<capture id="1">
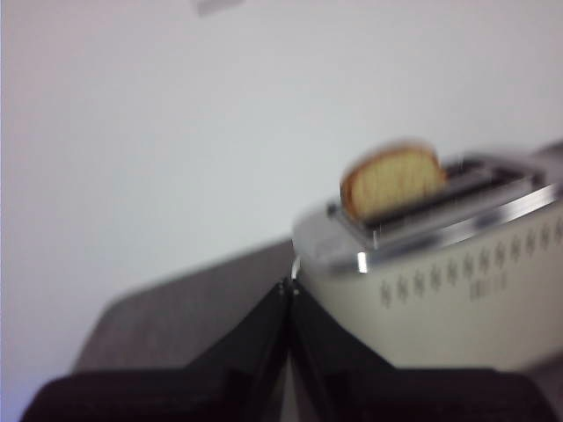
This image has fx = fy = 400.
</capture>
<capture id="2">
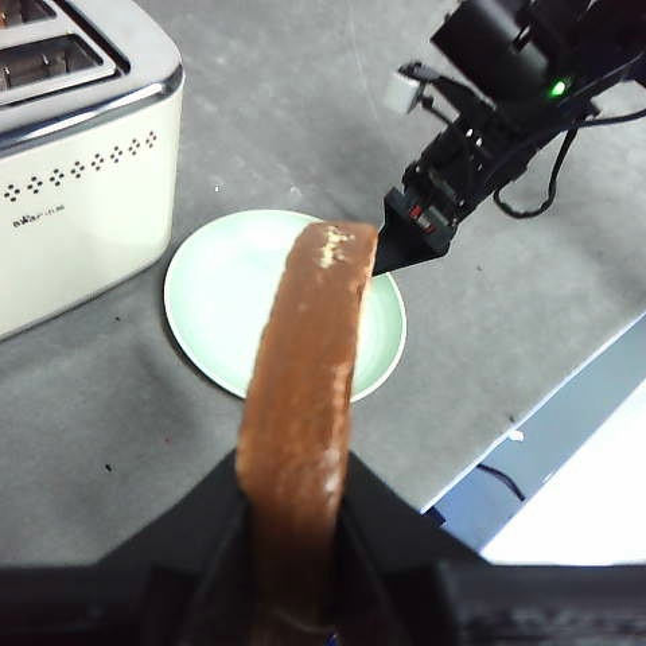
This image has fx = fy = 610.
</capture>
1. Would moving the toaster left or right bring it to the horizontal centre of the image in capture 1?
Left
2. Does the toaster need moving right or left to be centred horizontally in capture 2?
Right
